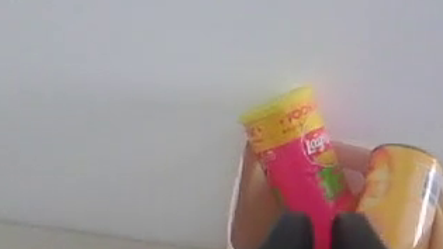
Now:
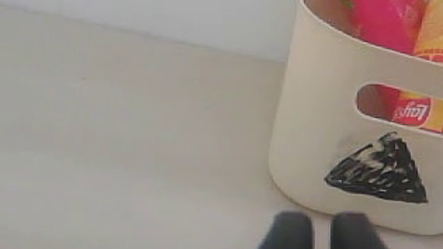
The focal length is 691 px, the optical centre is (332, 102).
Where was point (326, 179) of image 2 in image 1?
out of view
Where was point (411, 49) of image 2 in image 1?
out of view
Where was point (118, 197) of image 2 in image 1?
out of view
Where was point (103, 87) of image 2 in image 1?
out of view
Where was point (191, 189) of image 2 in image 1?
out of view
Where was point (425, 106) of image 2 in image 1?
out of view
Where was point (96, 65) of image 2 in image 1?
out of view
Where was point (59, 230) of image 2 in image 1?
out of view
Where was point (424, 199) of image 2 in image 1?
out of view
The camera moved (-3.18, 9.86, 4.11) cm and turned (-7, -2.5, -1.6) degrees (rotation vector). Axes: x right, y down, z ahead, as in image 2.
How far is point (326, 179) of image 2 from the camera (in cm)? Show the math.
In image 1: out of view, so can't triangulate
Depth by eye: about 46.4 cm
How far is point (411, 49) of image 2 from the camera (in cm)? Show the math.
In image 1: out of view, so can't triangulate
Depth by eye: about 56.7 cm
